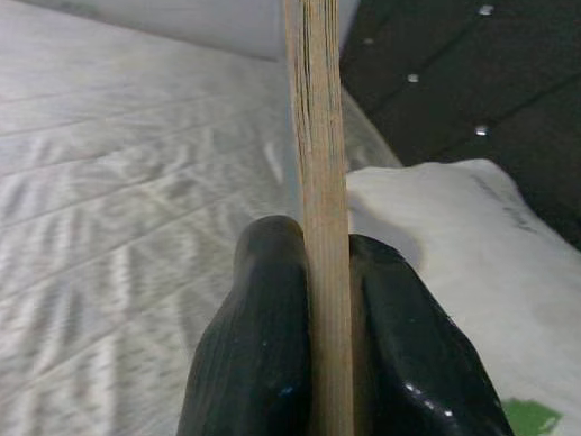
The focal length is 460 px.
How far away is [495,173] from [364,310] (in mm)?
706

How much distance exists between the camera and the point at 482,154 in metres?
0.789

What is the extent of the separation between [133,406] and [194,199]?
0.337 m

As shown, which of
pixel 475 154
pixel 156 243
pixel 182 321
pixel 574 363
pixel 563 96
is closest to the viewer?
pixel 574 363

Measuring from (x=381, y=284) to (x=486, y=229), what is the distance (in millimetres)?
509

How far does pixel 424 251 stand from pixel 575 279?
15.7cm

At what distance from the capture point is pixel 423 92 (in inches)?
37.47

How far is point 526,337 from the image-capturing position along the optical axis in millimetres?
421

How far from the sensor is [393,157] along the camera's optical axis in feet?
3.308

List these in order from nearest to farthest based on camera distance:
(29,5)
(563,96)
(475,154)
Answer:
(563,96) < (475,154) < (29,5)

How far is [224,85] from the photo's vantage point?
1.052 metres

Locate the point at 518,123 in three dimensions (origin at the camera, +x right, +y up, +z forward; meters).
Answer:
(0.361, 0.150, 0.725)

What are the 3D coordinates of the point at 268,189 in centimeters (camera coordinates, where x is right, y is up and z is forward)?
(-3.7, 4.8, 76.8)

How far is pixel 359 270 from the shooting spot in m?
0.077

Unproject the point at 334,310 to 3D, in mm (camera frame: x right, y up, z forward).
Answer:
(7, -15, 75)

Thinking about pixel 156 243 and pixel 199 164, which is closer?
pixel 156 243

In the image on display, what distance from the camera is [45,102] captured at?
2.524 ft

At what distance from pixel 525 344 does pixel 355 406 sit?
411 millimetres

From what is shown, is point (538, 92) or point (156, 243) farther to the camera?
point (538, 92)

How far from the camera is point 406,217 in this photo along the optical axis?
566mm

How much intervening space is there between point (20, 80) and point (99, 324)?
0.562 metres

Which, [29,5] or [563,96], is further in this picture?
[29,5]

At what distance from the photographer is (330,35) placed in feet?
0.300
